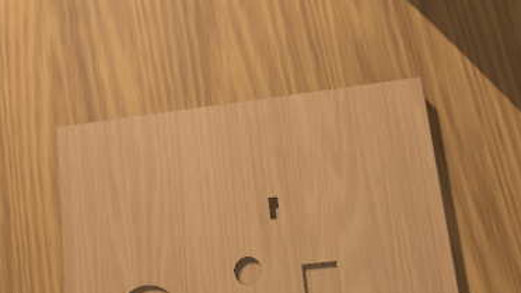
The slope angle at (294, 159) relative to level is 0°.
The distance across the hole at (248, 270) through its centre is 0.012 metres.
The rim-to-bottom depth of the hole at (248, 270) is 0.004 metres.
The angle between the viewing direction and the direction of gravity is 11°.
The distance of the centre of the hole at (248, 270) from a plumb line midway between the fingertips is 0.015 metres.
